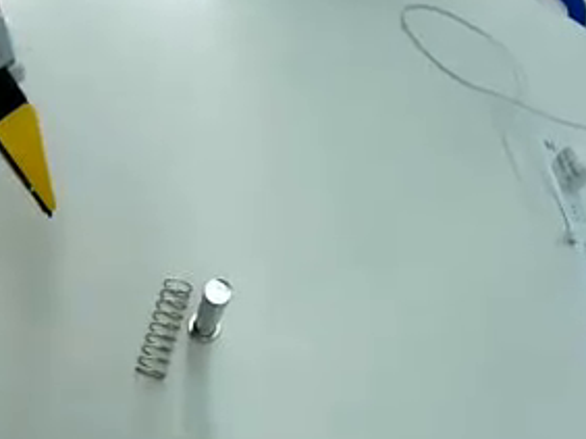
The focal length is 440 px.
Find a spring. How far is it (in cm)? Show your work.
Pixel: (173, 300)
Opposite edges: (148, 374), (180, 280)
Size in pixels = sqrt((180 - 148)^2 + (374 - 280)^2) = 99 px
True size: about 5.4 cm
Depth = focal length * true size / size in pixels = 440 * 5.4 / 99 = 24.0 cm
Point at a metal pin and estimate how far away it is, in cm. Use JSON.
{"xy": [206, 323], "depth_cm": 20.3}
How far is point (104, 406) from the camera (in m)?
0.208
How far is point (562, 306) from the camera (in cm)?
28.9
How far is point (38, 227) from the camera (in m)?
0.236
